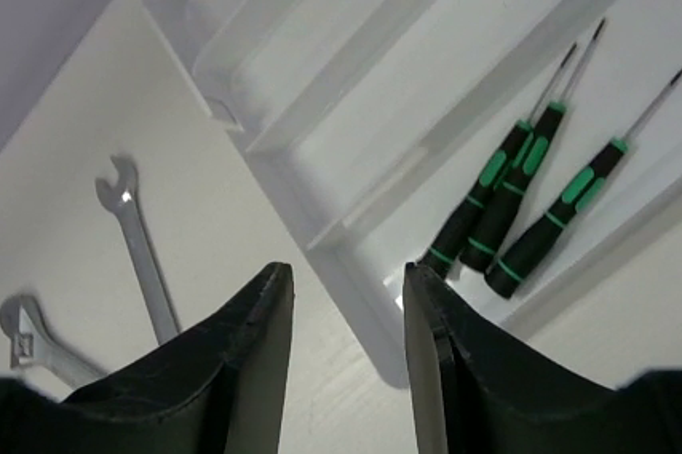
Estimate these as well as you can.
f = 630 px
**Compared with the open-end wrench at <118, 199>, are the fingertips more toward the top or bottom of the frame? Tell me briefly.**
The fingertips are closer to the bottom edge than the open-end wrench at <118, 199>.

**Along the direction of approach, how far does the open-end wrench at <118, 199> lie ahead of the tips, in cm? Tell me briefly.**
About 24.9 centimetres.

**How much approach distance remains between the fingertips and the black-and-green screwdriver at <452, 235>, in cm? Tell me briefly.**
12.3 centimetres from the fingertips.

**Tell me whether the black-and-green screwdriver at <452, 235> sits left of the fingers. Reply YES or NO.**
NO

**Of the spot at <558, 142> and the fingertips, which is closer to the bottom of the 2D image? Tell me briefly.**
The fingertips are closer to the bottom edge than the spot at <558, 142>.

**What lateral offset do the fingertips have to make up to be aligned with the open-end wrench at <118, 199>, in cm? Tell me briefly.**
Should be 18.8 centimetres to the left.

